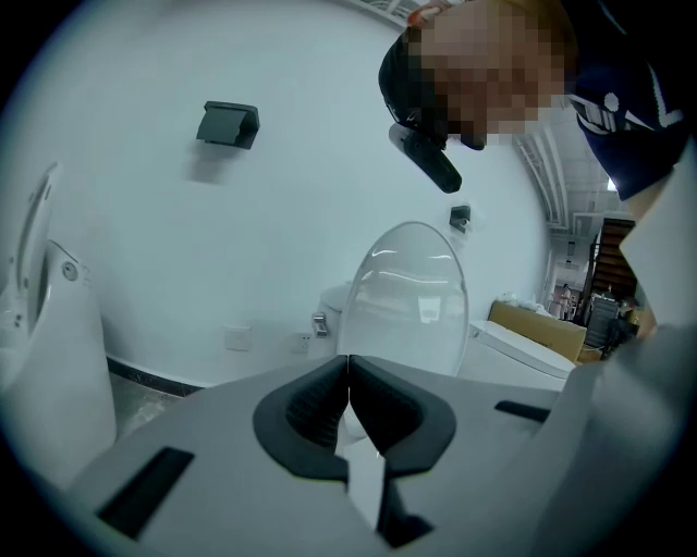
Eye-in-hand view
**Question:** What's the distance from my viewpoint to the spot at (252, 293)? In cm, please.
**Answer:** around 53.0 centimetres

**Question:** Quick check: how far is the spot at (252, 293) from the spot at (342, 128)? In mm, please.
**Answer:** around 749 millimetres

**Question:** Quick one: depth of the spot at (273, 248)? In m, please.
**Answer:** around 0.541 metres

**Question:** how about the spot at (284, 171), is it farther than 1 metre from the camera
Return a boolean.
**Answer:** false

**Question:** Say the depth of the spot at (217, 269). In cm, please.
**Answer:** around 47.7 centimetres

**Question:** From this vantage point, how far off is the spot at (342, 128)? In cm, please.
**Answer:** around 55.8 centimetres

